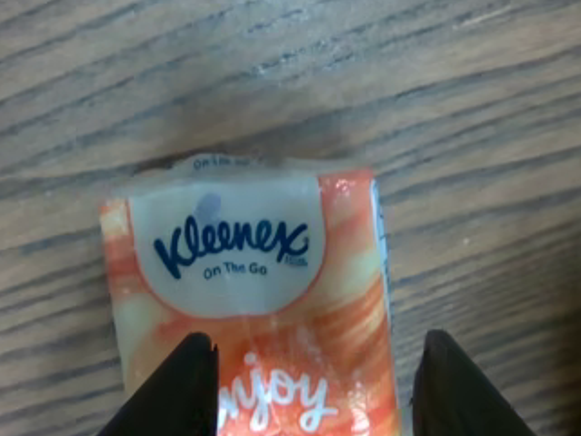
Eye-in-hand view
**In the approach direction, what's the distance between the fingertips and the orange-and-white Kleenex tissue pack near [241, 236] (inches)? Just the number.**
0.7

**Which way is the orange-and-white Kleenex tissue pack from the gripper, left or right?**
left

